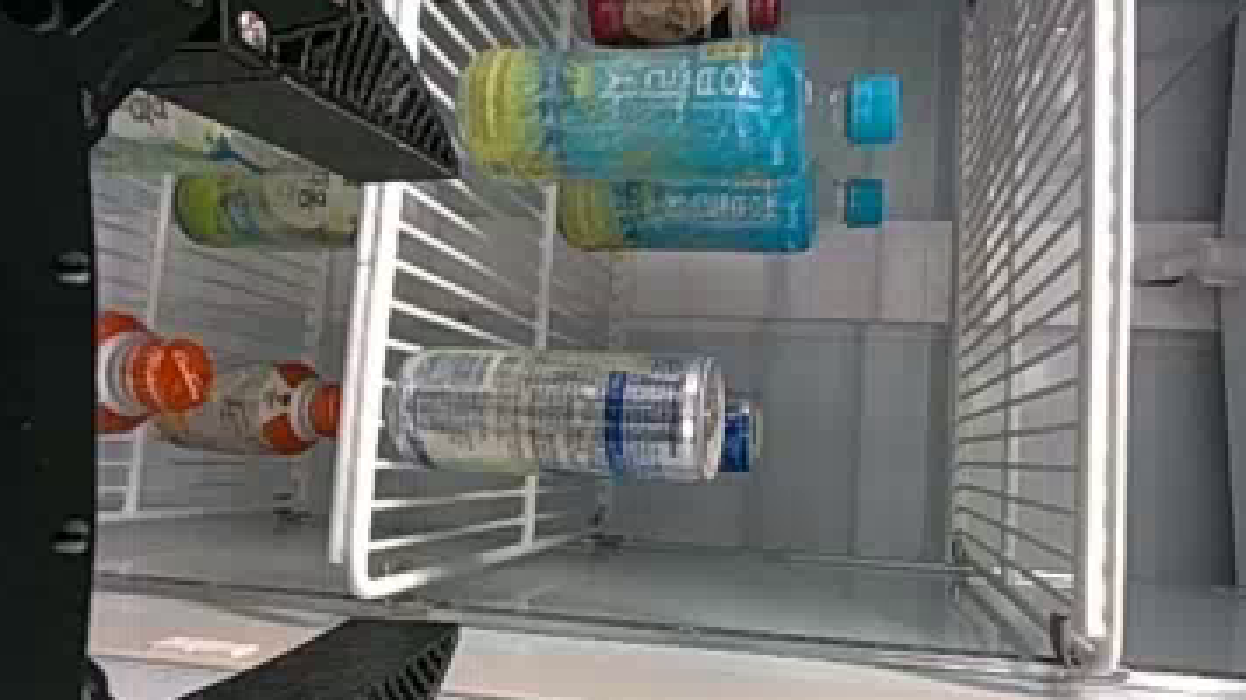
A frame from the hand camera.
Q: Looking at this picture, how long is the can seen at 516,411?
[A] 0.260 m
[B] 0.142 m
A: B
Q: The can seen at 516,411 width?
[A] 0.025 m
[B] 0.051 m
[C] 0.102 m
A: B
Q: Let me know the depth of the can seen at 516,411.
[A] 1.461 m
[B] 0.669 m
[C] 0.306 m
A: C
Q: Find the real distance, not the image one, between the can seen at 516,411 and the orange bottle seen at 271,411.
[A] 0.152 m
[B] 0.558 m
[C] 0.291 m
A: C
